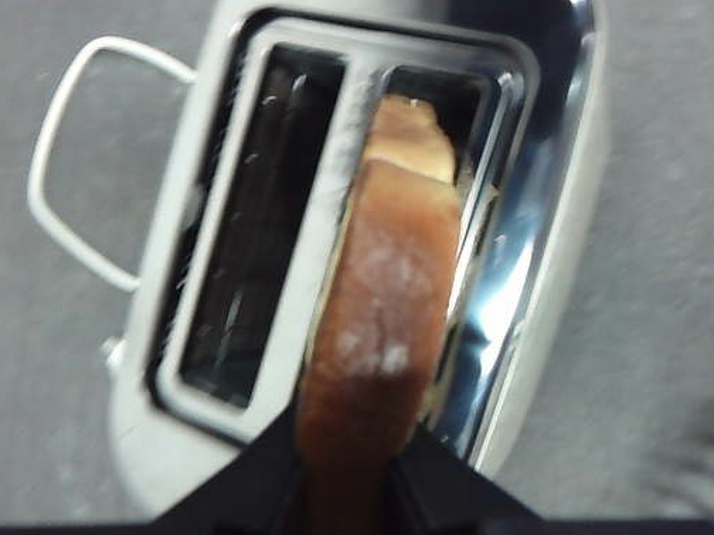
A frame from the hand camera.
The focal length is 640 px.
Input: From the camera's point of view, which is nearer: point [111, 384] or point [391, 463]?
Output: Point [391, 463].
Input: Under 50 centimeters from the camera, point [248, 282]? Write 1 for yes and 0 for no.
Output: 1
Input: What's the z-distance of point [594, 214] from the camera? Report lengths in cm. A rough figure will do.
Output: Approximately 38 centimeters.
Input: How far into the scene is point [582, 139], counting from the camera? Report lengths in cm. A rough figure will do.
Output: About 22 centimeters from the camera.
Input: Verify: point [514, 483] has smaller depth from the camera than point [466, 394]. Write 1 for yes and 0 for no.
Output: 0
Input: How far apart, point to point, are point [248, 282] and point [391, 463]? Report lengths in cm. A rough figure will do.
Output: It comes to 20 centimeters.
